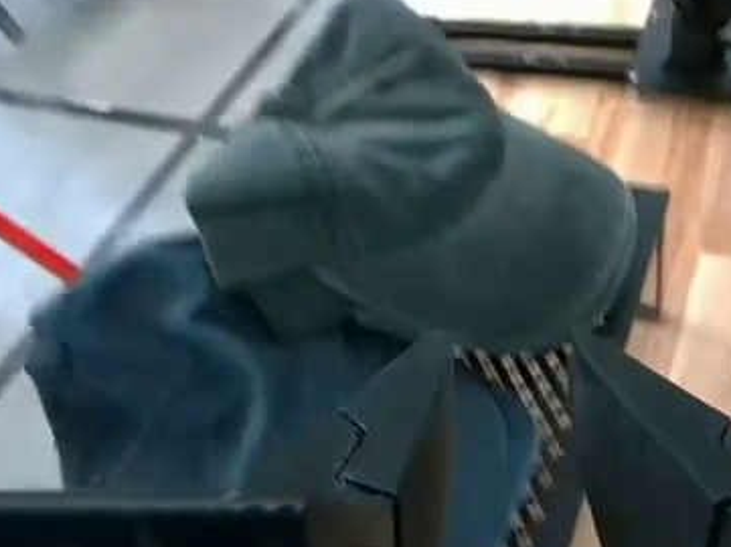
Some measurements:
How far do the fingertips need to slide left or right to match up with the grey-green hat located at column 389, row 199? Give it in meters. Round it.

left by 0.04 meters

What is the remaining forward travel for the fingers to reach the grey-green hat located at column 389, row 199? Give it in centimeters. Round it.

about 20 centimeters

